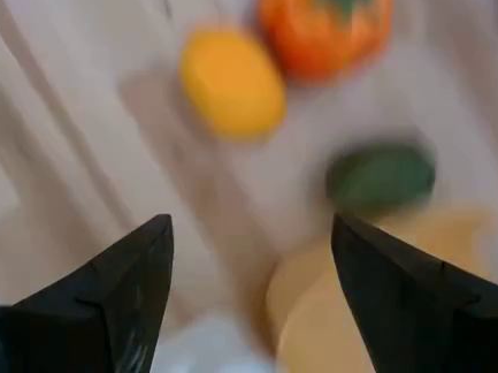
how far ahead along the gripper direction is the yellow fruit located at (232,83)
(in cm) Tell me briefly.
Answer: Still 11.4 centimetres.
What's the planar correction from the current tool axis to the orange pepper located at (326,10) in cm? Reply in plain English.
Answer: 4.5 centimetres to the right and 6.4 centimetres up in the gripper's own frame.
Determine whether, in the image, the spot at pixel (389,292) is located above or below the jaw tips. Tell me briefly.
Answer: In the image, the spot at pixel (389,292) is below the jaw tips.
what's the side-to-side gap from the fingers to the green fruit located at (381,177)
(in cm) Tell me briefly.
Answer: Looks like 8.8 centimetres to the right.
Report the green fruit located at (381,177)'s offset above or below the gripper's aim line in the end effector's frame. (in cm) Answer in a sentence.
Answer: The TCP, moving up or down in the tool frame to center on the green fruit located at (381,177), needs to go 3.0 centimetres down.
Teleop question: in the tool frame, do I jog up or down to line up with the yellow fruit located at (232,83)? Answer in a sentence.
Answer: For pointing at the yellow fruit located at (232,83), the required vertical shift in the end effector's frame is up.
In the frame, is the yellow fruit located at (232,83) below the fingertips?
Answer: No.
